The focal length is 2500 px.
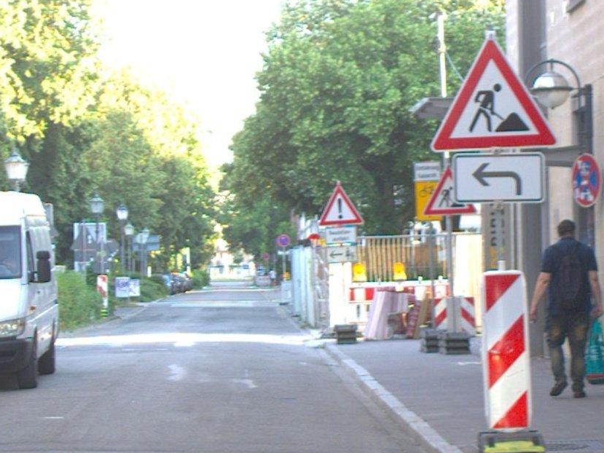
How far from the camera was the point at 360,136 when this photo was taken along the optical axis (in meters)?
80.2

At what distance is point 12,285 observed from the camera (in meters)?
30.1

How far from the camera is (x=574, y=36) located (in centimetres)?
3283

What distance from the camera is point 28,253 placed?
103ft
